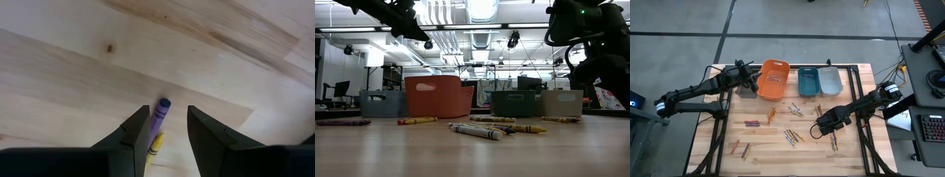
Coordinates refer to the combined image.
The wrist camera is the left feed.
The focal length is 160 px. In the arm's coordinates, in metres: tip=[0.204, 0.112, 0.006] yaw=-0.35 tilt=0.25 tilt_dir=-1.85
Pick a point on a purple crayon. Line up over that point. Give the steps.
Purple crayon: pixel (160, 112)
Spot straight below the gripper: (170, 102)
Offset right in the image ≈ -0.008 m
Offset up in the image ≈ -0.007 m
Image right, in the arm's axes = (cos(yaw), sin(yaw)) = (cos(-0.35), sin(-0.35)) = (0.939, -0.343)
Image up, in the arm's axes = (-sin(yaw), cos(yaw)) = (0.343, 0.939)
Move = offset right × image right + offset up × image up = -0.008 × (0.939, -0.343) + (-0.007) × (0.343, 0.939) = (-0.010, -0.004) m
New position = tip + move = (0.204, 0.112) + (-0.010, -0.004) = (0.194, 0.108) m
Length of the move = √((-0.010)² + (-0.004)²) = 0.011 m
Lined up to begin with (within 0.02 m)? 0.011 < 0.02, so yes
